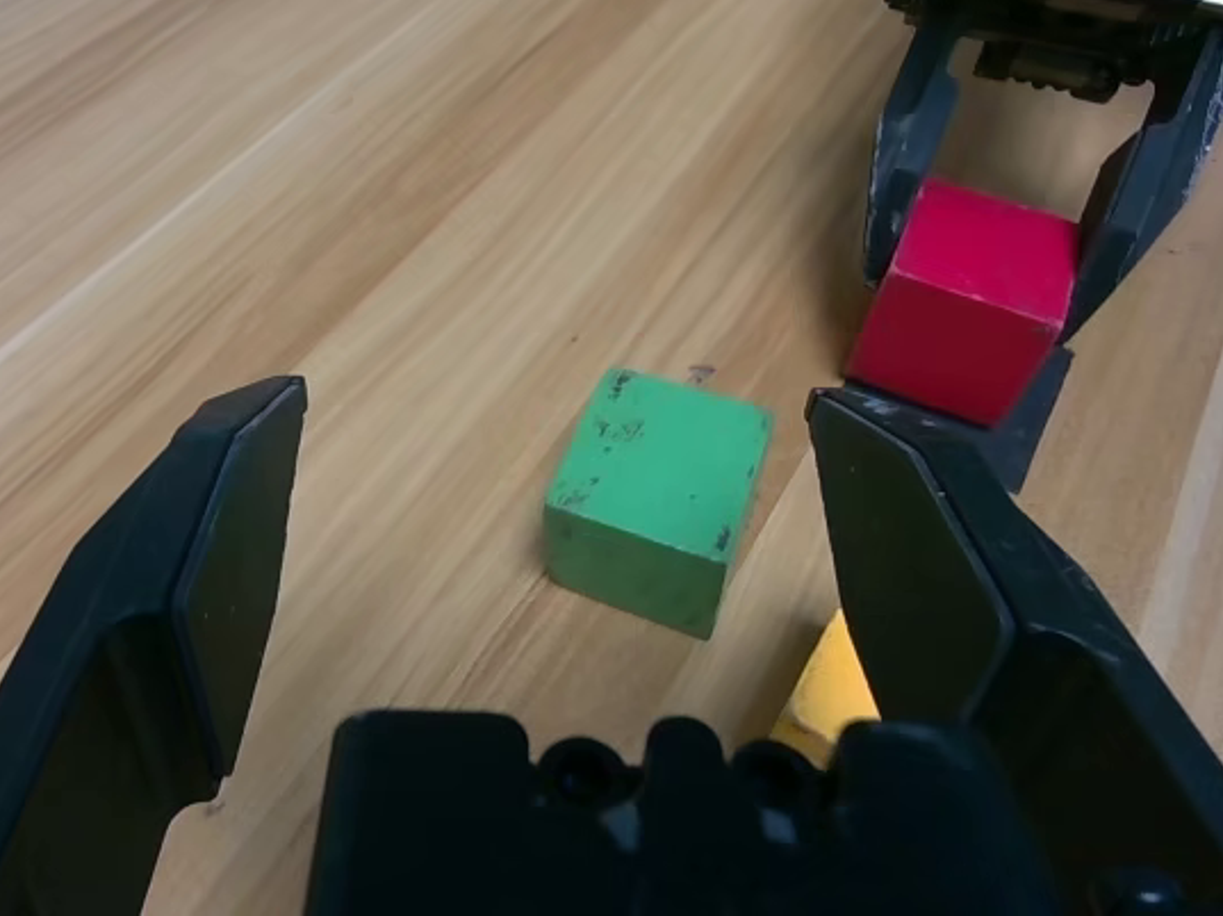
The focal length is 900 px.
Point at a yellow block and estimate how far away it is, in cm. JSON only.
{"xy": [830, 698], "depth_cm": 15.9}
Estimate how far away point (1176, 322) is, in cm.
24.6
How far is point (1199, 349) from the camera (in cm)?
24.0
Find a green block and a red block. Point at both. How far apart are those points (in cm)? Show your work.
Green block: at (647, 504), depth ≈ 18.7 cm
Red block: at (971, 301), depth ≈ 20.8 cm
Gap in the image plane ≈ 9.1 cm
Depth gap = 20.8 - 18.7 = 2.1 cm
Distance = sqrt(gap in the image plane^2 + depth gap^2) = sqrt(9.1^2 + 2.1^2) = 9.3 cm
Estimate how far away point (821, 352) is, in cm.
25.5
